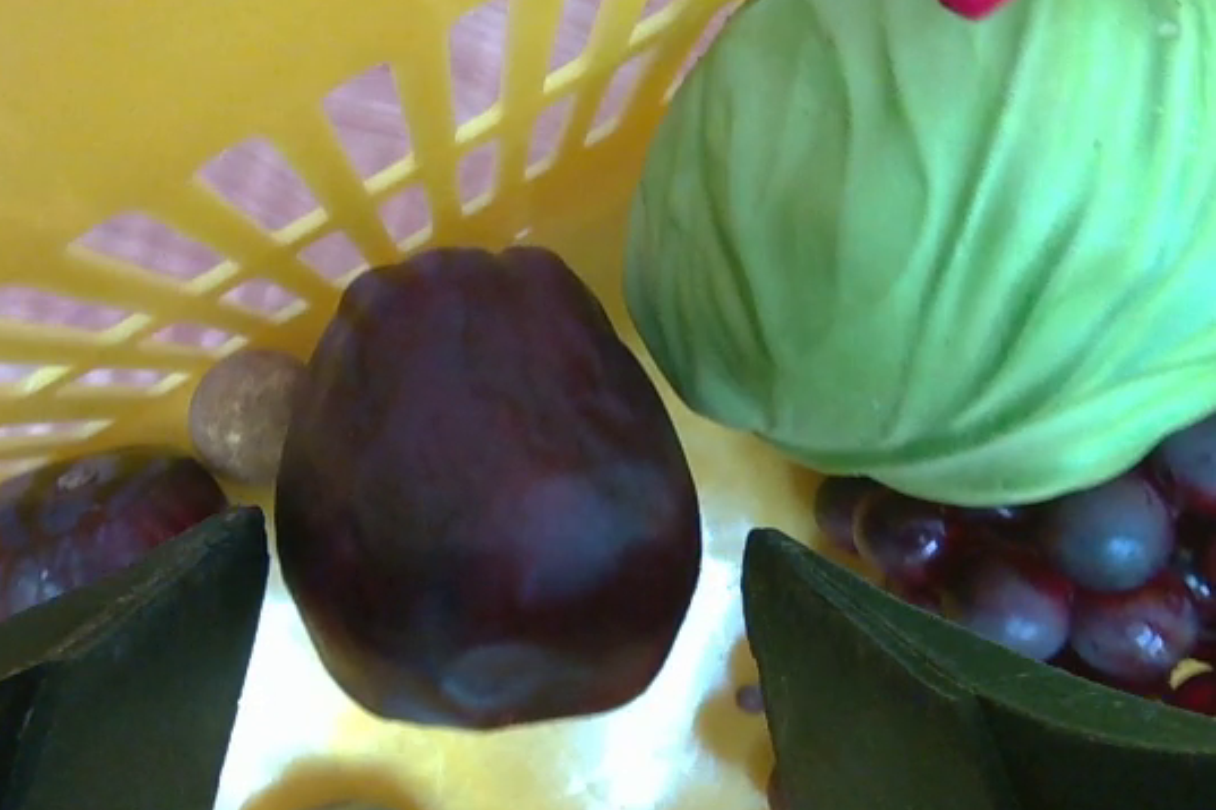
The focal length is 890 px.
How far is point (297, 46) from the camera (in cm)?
7.6
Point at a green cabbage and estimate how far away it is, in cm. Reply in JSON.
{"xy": [922, 231], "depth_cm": 11.0}
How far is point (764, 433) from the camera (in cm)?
15.3
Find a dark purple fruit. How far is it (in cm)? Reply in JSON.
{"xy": [487, 537], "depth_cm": 12.6}
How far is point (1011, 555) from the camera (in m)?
0.155
